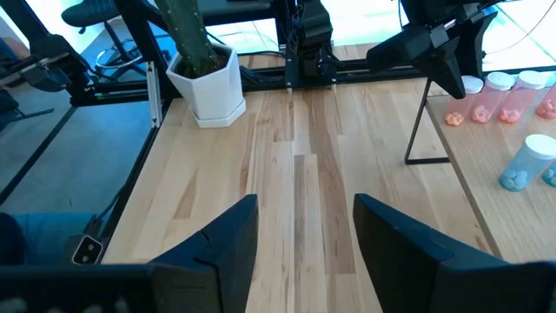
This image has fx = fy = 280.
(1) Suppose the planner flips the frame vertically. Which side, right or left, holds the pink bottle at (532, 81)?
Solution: Right.
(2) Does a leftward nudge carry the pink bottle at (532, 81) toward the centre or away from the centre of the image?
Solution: Toward the centre.
